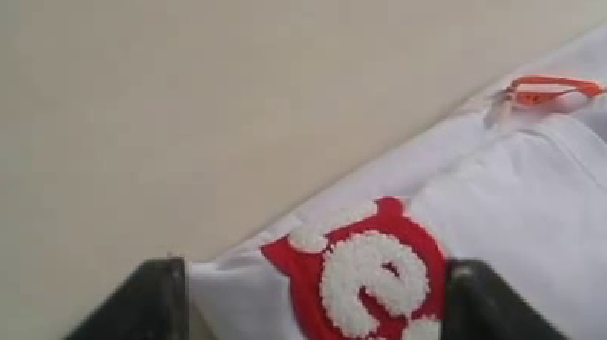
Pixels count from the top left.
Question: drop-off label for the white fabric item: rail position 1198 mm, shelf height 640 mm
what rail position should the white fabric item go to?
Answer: It should go to rail position 1198 mm.

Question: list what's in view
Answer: There's a white fabric item with a red and white patch, an orange loop, a plain beige surface and two dark gripper fingers.

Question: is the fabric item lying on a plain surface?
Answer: Yes, it's lying on a plain beige surface.

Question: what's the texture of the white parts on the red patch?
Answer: They look fuzzy and bumpy, like raised looped yarn.

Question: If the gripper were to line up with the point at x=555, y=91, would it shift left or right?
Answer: I'm going with right.

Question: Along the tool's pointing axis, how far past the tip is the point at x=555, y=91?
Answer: 288 mm from the fingertips.

